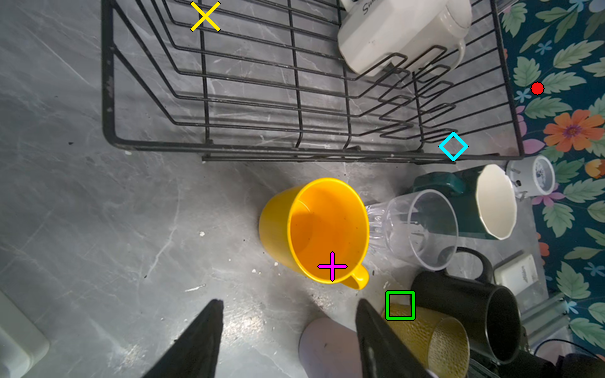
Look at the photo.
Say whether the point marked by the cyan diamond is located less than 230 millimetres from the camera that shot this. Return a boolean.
false

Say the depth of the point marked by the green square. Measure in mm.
302 millimetres

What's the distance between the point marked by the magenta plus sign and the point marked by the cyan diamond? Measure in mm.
388 millimetres

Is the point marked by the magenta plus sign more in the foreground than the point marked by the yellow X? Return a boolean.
true

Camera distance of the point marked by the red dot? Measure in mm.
542 millimetres

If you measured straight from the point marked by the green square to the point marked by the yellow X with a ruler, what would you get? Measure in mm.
437 millimetres

